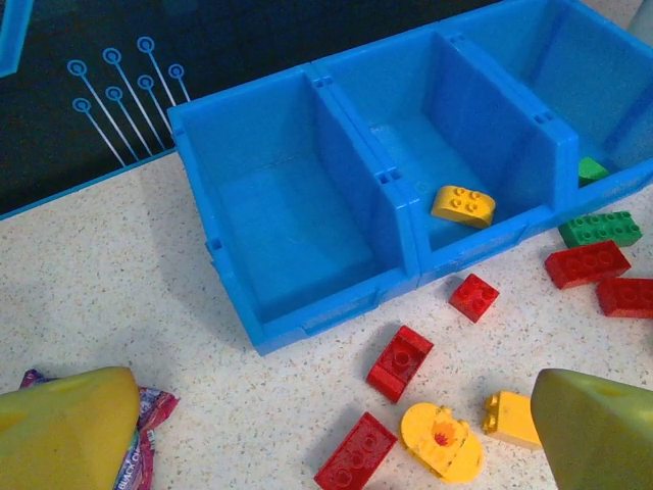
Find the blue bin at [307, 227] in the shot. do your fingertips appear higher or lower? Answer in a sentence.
The fingertips are lower in the shot.
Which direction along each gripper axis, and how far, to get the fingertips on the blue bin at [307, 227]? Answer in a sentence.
Move 28 millimetres to the left, 108 millimetres down and 328 millimetres forward.
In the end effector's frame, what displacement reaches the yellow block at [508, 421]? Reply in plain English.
134 millimetres to the right, 182 millimetres down and 140 millimetres forward in the gripper frame.
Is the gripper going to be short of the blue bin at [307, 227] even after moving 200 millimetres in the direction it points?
Yes.
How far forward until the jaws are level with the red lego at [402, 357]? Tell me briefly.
Around 196 millimetres to go.
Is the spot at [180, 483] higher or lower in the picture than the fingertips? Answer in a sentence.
The spot at [180, 483] is lower in the picture.
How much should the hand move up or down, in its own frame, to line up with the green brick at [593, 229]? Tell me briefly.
Go 93 millimetres down.
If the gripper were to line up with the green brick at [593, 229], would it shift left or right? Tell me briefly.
Looks like right.
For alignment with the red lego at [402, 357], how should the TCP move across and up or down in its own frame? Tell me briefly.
It's 61 millimetres to the right and 171 millimetres down.
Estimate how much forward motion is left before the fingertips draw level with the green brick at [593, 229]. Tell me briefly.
295 millimetres along the approach axis.
